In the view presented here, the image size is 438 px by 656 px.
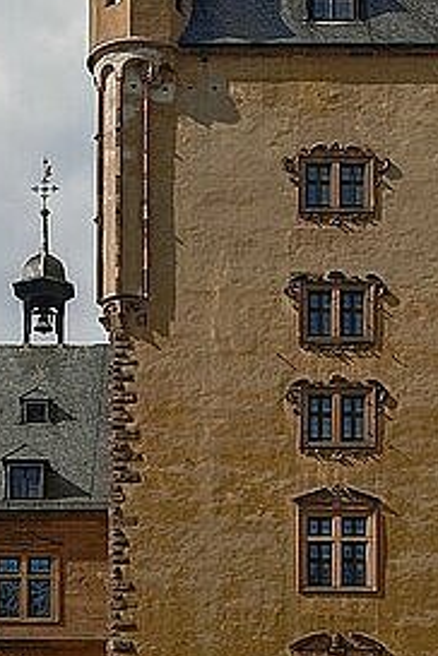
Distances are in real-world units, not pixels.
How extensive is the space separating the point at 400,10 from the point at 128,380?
389 inches

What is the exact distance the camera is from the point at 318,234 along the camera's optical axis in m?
52.3

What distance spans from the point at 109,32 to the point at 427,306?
8798mm

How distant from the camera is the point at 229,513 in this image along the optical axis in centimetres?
5122

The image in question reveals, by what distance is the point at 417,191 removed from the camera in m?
52.4

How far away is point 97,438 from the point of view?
191 ft

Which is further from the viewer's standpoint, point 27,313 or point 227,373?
point 27,313

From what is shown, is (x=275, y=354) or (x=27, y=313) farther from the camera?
(x=27, y=313)

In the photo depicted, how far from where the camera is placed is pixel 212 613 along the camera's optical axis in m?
50.9

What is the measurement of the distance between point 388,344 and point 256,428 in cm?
321

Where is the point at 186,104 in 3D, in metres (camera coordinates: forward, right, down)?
(52.75, -0.68, -4.65)

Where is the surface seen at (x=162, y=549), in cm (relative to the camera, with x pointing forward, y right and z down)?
(5105, -114, 445)

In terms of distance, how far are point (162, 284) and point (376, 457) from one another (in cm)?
561

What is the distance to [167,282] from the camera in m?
52.0

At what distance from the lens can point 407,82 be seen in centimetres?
5285

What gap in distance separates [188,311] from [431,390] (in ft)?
17.1

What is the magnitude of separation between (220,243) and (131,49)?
14.6 feet

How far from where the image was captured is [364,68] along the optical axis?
52.9m

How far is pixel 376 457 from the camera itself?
51.5m

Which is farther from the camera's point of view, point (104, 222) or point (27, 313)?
point (27, 313)

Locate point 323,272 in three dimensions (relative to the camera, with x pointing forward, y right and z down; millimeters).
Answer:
(52062, 2144, -1134)
